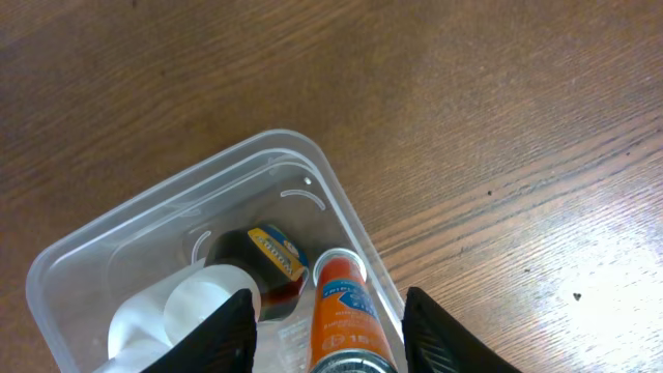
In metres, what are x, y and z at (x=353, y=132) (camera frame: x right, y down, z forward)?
(0.014, -0.037, 0.227)

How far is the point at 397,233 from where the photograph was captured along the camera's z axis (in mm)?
227

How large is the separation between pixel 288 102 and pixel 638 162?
0.236 metres

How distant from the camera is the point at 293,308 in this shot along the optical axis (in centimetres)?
17.4

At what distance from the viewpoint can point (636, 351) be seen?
22.1 cm

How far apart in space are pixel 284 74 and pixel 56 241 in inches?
7.98

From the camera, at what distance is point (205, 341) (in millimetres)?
65

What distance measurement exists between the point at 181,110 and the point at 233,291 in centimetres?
16.4

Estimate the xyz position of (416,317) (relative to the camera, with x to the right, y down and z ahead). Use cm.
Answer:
(2.1, 3.2, 8.1)

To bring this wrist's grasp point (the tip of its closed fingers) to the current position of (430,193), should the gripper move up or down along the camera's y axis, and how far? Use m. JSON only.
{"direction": "up", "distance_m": 0.030}

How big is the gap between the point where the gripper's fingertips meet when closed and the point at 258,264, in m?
0.067

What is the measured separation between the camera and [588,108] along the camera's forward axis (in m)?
0.220

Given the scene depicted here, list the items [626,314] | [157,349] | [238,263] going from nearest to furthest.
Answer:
1. [157,349]
2. [238,263]
3. [626,314]

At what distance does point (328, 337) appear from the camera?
101mm

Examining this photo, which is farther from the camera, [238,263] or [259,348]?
[259,348]

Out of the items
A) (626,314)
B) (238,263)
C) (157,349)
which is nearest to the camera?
(157,349)

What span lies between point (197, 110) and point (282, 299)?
0.484 ft

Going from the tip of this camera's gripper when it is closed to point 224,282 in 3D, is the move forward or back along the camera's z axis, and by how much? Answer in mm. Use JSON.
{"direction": "forward", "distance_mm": 22}

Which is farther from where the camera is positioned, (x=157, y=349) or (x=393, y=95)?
(x=393, y=95)

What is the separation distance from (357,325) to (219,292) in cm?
4.8

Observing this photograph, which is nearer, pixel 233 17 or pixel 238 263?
pixel 238 263

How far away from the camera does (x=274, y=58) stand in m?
0.230

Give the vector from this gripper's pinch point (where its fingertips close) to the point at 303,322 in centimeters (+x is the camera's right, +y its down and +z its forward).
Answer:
(-1.9, 5.9, 13.4)

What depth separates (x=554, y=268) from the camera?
222 mm

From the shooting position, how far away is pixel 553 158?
8.72 inches

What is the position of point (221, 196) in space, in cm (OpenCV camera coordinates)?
(-7.5, 0.6, 22.8)

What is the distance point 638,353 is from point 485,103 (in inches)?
7.66
